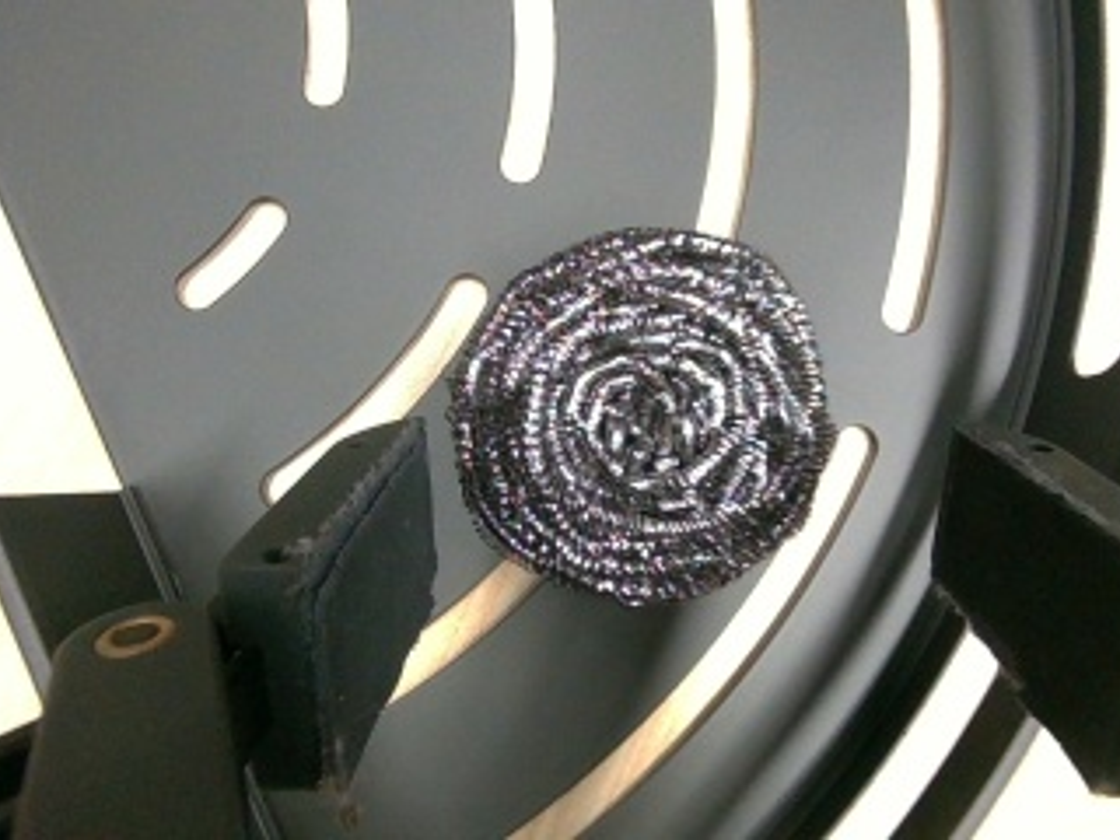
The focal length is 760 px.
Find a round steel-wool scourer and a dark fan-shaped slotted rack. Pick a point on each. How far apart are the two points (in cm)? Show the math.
Round steel-wool scourer: pixel (642, 414), depth ≈ 10.6 cm
Dark fan-shaped slotted rack: pixel (106, 159), depth ≈ 14.3 cm
Difference in the image plane ≈ 11.2 cm
Depth difference = 14.3 − 10.6 = 3.7 cm
Distance = √(difference in the image plane² + depth difference²) = √(11.2² + 3.7²) = 11.8 cm
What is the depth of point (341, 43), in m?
0.148
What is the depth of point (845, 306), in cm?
15.2
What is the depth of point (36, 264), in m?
0.141
